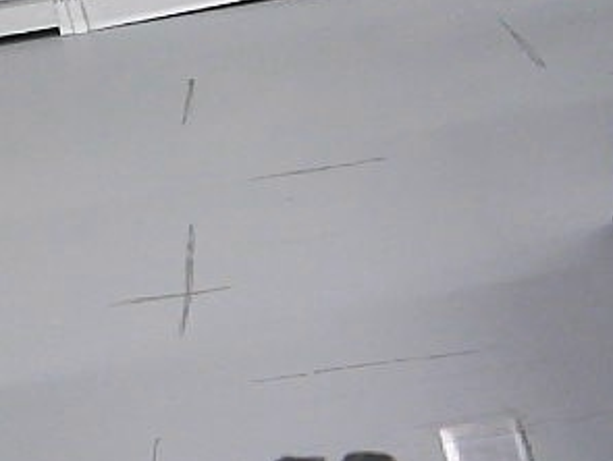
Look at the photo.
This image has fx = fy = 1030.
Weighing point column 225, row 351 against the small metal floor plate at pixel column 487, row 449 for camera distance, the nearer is the small metal floor plate at pixel column 487, row 449.
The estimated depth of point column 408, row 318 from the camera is 1.71 m.
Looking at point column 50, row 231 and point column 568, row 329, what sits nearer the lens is point column 568, row 329.
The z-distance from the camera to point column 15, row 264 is 2.07 m.
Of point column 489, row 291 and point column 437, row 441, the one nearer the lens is point column 437, row 441.
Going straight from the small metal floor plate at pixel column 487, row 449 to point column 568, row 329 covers 0.30 m.
